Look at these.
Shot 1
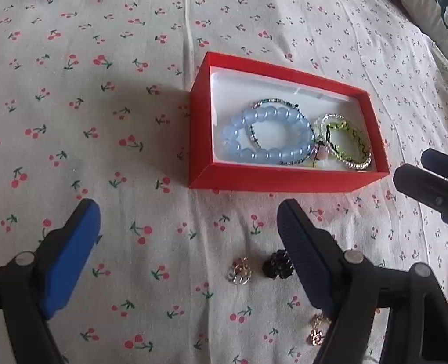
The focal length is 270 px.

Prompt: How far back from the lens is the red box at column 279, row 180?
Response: Depth: 20.2 cm.

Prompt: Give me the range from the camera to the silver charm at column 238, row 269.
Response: That's 20.0 cm.

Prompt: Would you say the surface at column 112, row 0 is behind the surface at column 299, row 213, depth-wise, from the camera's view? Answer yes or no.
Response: yes

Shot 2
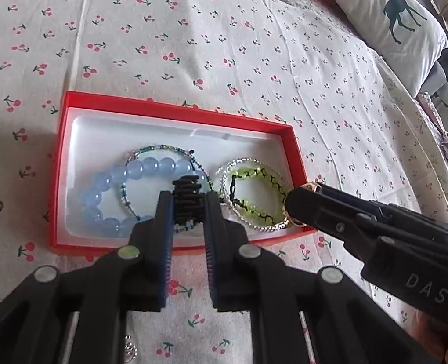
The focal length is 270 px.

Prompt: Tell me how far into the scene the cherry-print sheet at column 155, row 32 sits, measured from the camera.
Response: I'd say 25.3 cm.

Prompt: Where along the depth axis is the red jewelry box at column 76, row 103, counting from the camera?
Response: Close to 14.2 cm.

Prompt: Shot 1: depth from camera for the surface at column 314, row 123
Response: Depth: 23.3 cm.

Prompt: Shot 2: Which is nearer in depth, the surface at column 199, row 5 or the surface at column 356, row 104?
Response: It's the surface at column 199, row 5.

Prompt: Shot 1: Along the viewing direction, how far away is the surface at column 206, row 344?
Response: About 16.9 cm from the camera.

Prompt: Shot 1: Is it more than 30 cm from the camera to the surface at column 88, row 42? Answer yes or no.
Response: no

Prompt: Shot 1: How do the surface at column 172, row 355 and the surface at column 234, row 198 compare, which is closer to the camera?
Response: The surface at column 172, row 355 is closer.

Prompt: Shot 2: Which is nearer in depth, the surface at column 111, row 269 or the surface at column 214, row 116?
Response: The surface at column 111, row 269.

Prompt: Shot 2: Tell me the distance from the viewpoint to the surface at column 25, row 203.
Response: I'd estimate 14.3 cm.

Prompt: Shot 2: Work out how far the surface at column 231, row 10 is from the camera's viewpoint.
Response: Estimated at 32.1 cm.

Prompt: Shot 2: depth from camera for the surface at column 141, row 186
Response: The depth is 16.2 cm.

